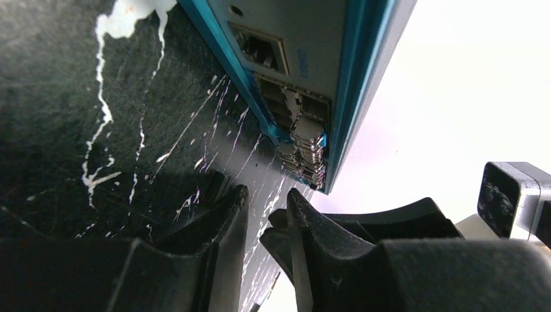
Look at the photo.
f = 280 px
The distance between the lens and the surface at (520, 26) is 55.1 centimeters.
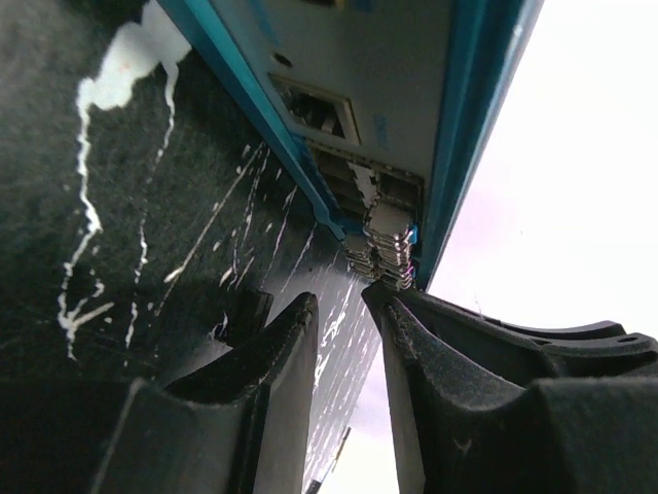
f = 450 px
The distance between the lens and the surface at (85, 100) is 5.3 centimeters.
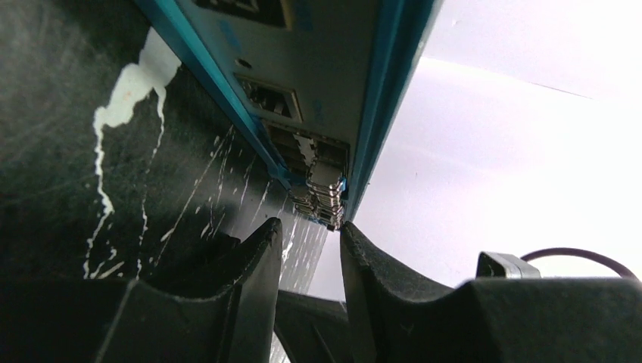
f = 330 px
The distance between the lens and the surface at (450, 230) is 74.5 centimeters.
